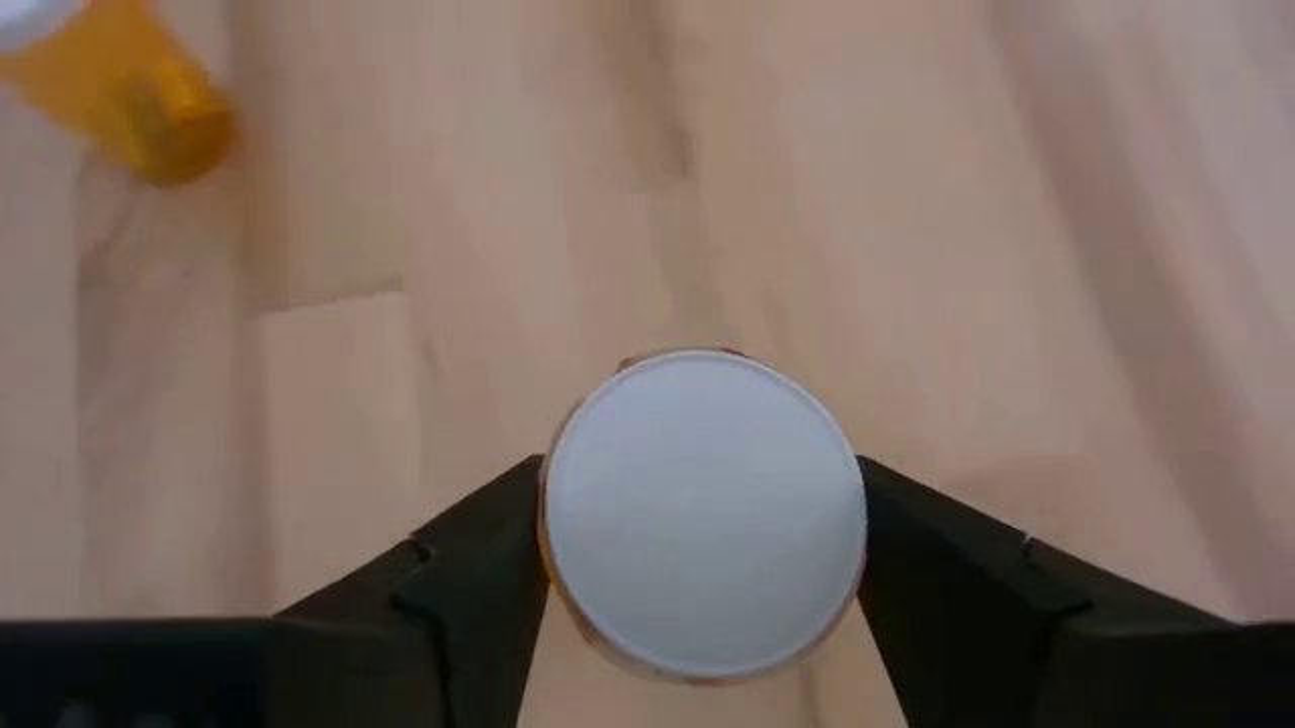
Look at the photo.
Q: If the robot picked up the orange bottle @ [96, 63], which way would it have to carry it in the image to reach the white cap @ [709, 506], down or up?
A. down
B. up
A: A. down
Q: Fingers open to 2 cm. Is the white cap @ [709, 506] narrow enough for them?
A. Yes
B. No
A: B. No
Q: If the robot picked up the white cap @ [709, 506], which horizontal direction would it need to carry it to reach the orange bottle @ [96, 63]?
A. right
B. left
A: B. left
